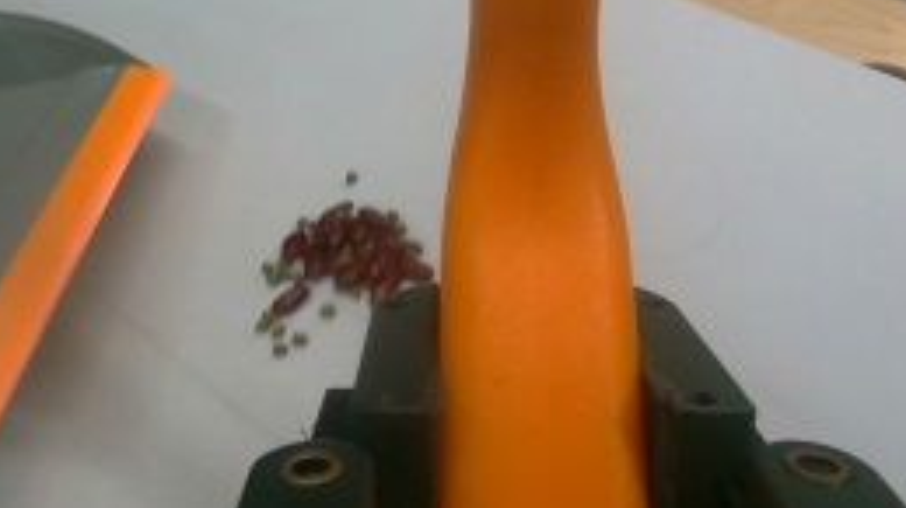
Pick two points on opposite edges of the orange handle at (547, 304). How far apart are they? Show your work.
True size ~ 2.3 cm
Endpoints: (442, 304), (631, 304)
Size in the image = 631 - 442 = 189 px
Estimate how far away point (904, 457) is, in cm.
23.7
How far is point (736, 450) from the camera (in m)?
0.076
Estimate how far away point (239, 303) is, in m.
0.277
